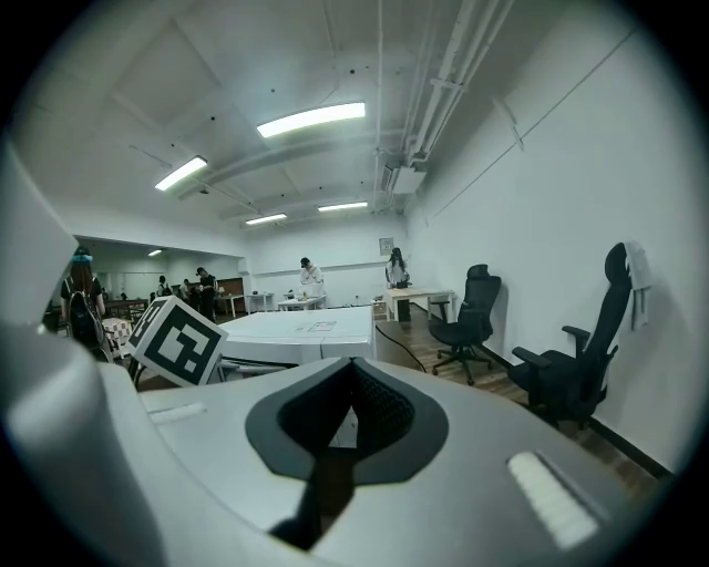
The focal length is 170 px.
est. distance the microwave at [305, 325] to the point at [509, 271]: 191 centimeters
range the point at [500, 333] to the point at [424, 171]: 278 centimeters
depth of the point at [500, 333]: 146 centimeters
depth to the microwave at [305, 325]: 38 centimeters
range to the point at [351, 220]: 526 centimeters
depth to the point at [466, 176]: 176 centimeters
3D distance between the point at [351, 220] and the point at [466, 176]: 388 centimeters
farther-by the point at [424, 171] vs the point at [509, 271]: 124 centimeters
